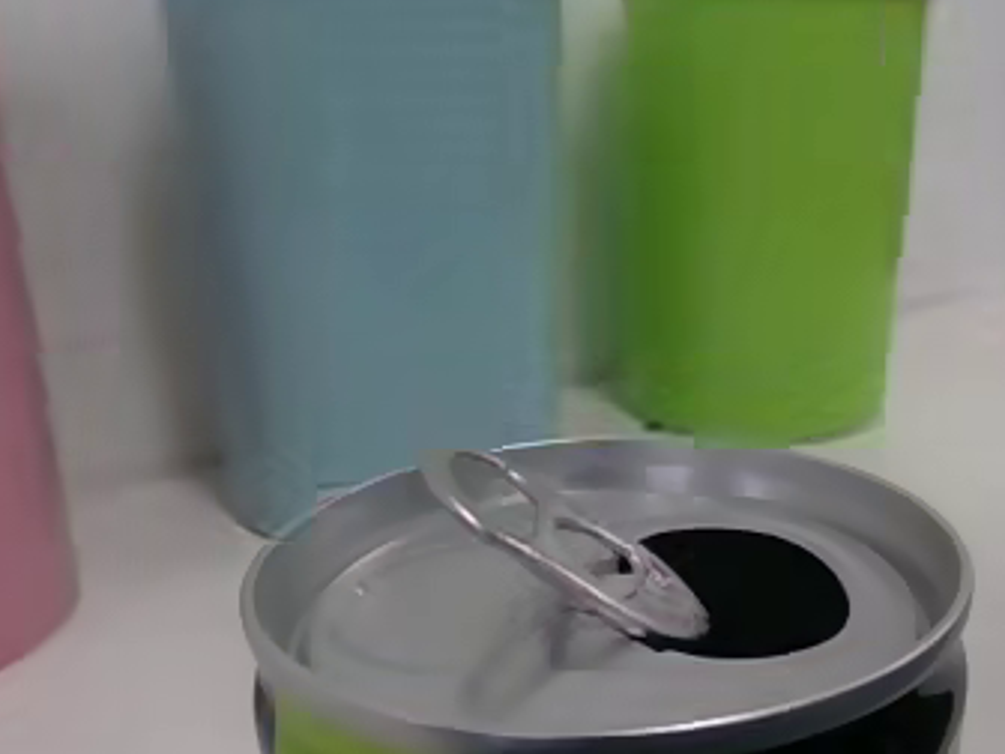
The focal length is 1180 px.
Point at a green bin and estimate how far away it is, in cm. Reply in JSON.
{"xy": [767, 175], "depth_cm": 56.9}
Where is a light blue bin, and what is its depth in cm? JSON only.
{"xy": [375, 207], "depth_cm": 43.5}
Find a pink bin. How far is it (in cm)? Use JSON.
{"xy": [1, 561], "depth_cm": 39.8}
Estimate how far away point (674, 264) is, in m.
0.60
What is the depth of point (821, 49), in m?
0.54
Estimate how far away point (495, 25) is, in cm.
42.6
